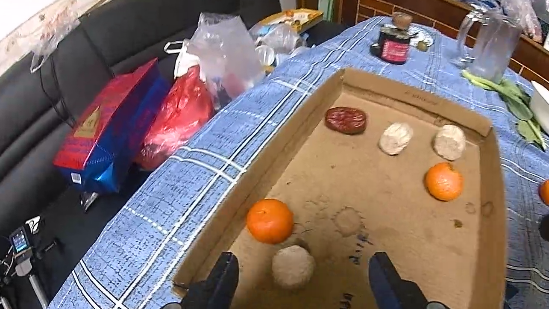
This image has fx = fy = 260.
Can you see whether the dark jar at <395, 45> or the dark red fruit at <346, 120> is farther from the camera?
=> the dark jar
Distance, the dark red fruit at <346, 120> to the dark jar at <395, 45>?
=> around 23 cm
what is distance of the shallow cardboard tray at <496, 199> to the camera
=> around 20 cm
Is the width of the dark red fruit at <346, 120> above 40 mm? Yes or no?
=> no
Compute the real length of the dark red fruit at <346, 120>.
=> around 4 cm
